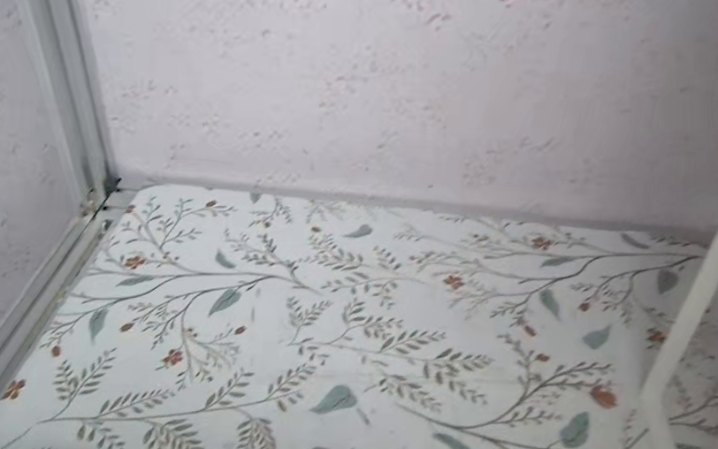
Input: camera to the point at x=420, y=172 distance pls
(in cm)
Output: About 57.1 cm from the camera.
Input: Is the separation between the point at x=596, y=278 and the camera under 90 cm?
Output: Yes.
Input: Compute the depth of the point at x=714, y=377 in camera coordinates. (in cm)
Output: It's 41.9 cm away.
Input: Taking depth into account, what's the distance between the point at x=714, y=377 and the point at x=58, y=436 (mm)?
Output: 428 mm
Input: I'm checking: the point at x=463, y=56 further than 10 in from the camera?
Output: Yes.
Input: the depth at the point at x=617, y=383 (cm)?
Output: Estimated at 41.3 cm.
